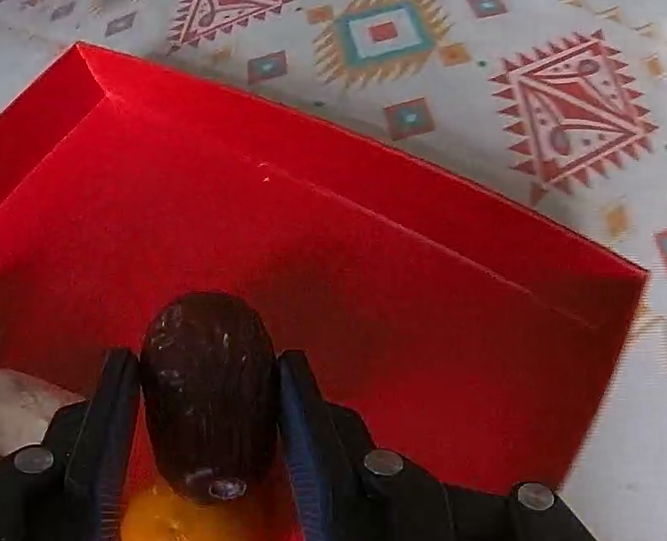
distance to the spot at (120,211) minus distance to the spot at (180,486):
7.8 cm
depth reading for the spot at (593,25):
20.4 cm
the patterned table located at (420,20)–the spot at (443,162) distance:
8.6 cm
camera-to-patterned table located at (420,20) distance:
21.7 cm
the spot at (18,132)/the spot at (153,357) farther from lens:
the spot at (18,132)
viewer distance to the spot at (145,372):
10.7 cm
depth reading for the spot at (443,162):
17.7 cm
